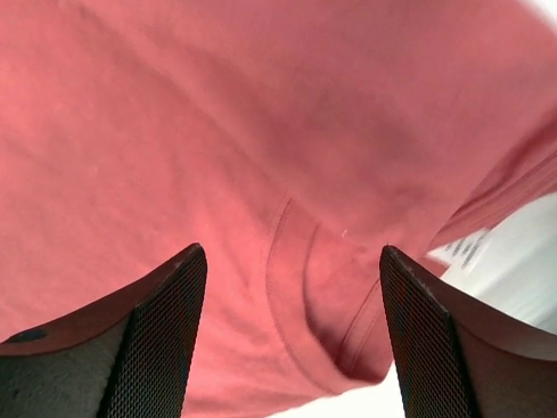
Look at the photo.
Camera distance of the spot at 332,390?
25.0 cm.

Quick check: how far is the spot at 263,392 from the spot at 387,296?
15.1 cm.

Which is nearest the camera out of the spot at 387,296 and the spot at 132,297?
The spot at 132,297.

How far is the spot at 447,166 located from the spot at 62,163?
17.9 cm.

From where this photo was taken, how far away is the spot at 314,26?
19.0 cm.

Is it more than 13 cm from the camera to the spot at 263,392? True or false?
True.

